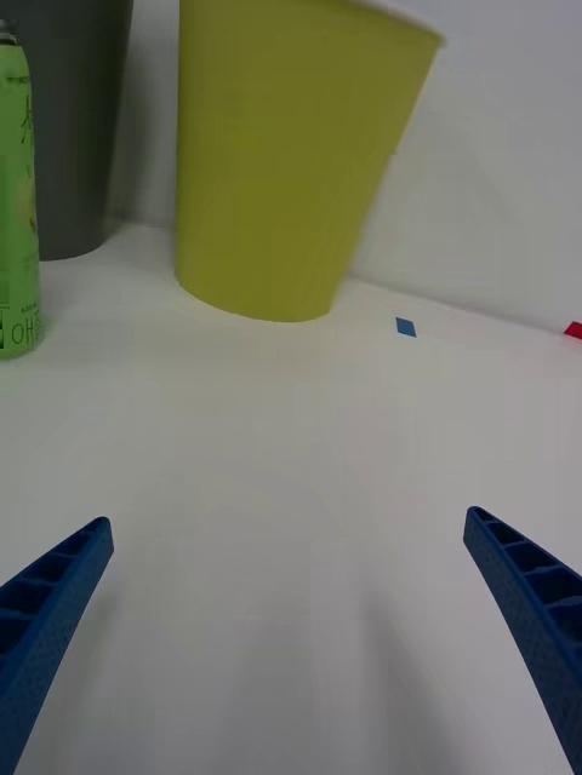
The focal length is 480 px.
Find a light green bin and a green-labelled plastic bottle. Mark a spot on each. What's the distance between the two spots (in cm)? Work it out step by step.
Light green bin: at (292, 151), depth ≈ 33.0 cm
Green-labelled plastic bottle: at (18, 195), depth ≈ 24.1 cm
Offset in the image plane ≈ 15.6 cm
Depth offset = 33.0 − 24.1 = 8.9 cm
Total distance = √(offset in the image plane² + depth offset²) = √(15.6² + 8.9²) = 18.0 cm
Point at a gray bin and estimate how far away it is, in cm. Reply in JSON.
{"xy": [67, 122], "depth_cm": 35.5}
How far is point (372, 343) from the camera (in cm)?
43.2
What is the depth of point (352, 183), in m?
0.360
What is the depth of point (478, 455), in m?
0.324
